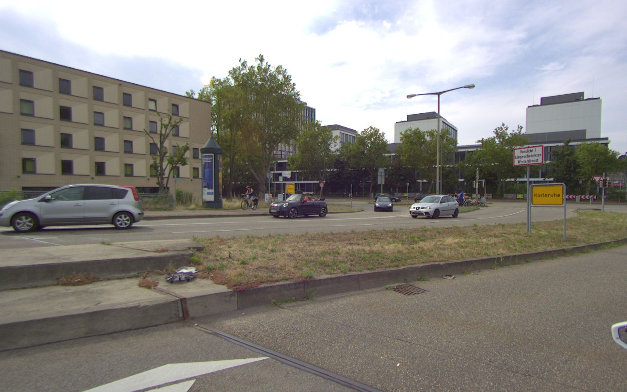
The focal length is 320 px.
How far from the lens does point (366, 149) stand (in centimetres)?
6630

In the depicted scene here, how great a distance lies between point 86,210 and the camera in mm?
10636

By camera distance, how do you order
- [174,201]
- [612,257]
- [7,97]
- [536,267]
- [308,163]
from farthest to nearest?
[308,163] > [7,97] > [174,201] > [612,257] > [536,267]

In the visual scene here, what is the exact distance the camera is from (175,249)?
540 centimetres

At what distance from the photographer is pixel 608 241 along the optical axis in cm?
1073

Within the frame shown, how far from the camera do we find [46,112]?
3307 cm

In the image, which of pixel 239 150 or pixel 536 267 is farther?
pixel 239 150

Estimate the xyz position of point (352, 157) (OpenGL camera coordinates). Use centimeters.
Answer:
(749, 811, -6651)

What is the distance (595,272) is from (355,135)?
61.4 meters

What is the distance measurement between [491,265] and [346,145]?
2461 inches

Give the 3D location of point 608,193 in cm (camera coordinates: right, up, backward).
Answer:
(4471, 65, -4913)

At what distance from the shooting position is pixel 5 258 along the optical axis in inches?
176

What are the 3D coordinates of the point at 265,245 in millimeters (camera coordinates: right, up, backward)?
(-1003, -906, -6382)

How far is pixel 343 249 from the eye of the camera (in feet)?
21.3

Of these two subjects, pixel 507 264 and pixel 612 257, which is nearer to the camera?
pixel 507 264

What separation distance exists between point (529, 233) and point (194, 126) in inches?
1793

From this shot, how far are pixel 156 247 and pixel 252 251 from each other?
5.30 ft

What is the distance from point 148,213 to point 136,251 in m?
7.24

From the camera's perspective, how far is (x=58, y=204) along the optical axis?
1025 cm

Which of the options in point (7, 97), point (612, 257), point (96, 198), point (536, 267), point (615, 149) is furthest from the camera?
point (615, 149)

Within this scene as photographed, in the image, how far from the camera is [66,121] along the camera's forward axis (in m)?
34.5

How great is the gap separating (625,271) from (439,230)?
4.08 metres

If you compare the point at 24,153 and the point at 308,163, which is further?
the point at 308,163
